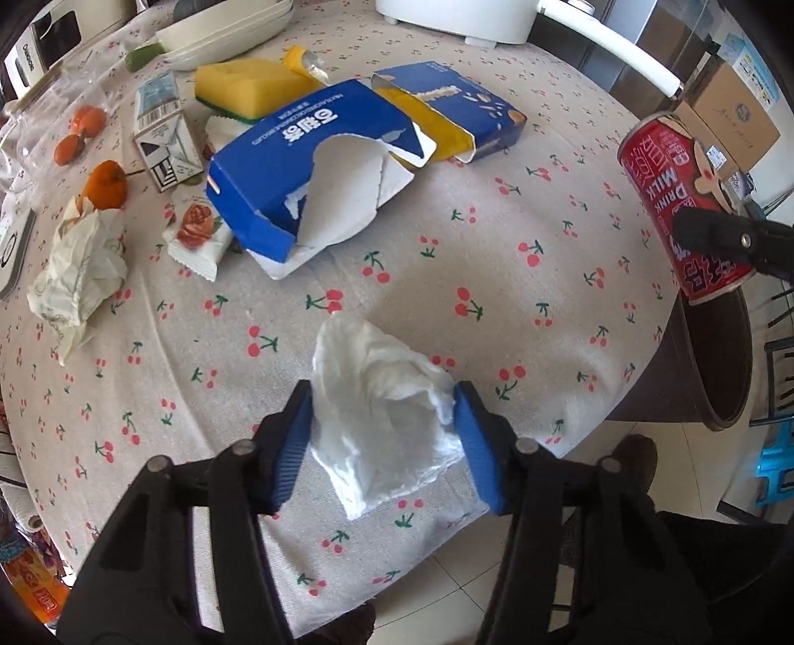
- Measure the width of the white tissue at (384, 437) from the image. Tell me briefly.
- To grasp the white tissue at (384, 437), the gripper must open about 0.051 m.
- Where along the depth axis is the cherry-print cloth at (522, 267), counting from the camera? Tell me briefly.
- The z-distance from the camera to the cherry-print cloth at (522, 267) is 0.141 m.
